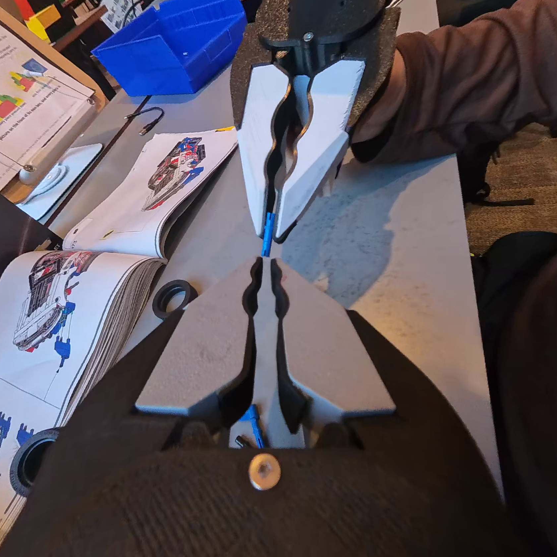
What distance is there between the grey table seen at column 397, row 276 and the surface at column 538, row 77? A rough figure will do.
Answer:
Straight line: 0.20 m.
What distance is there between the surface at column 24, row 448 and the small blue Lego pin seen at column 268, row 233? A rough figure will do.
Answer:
Straight line: 0.24 m.
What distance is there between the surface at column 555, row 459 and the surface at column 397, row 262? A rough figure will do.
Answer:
Straight line: 0.15 m.
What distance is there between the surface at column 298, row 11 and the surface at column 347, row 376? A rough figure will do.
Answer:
Straight line: 0.20 m.
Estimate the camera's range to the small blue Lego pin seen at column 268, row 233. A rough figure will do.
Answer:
It's about 0.15 m away.
